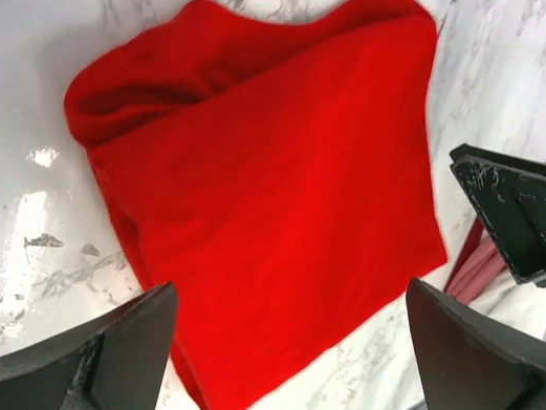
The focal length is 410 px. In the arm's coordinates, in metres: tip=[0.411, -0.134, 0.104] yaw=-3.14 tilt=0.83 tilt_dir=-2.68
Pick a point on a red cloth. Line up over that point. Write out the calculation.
Red cloth: at (257, 148)
Going straight down, the gripper lands at: (197, 231)
Offset right in the image ≈ 0.038 m
Offset up in the image ≈ 0.031 m
Image right, in the arm's axes = (cos(yaw), sin(yaw)) = (cos(-3.14), sin(-3.14)) = (-1.000, -0.002)
Image up, in the arm's axes = (-sin(yaw), cos(yaw)) = (0.002, -1.000)
Move = offset right · image right + offset up · image up = 0.038 · (-1.000, -0.002) + 0.031 · (0.002, -1.000) = (-0.038, -0.031) m
Goal = tip + move = (0.411, -0.134) + (-0.038, -0.031) = (0.373, -0.165) m
Distance to move = √((-0.038)² + (-0.031)²) = 0.049 m
Already lined up (within 0.02 m)? 0.049 ≥ 0.02, so no
